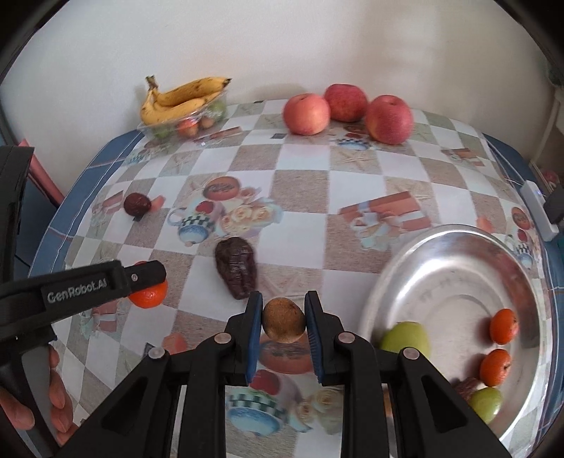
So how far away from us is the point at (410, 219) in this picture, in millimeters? 199 millimeters
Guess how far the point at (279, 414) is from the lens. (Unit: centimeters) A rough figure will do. 13 centimeters
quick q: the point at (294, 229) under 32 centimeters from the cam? Yes
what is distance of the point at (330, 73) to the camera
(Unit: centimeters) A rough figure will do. 32 centimeters
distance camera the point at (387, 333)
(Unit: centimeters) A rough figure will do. 13 centimeters
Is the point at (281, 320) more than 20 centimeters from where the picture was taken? No
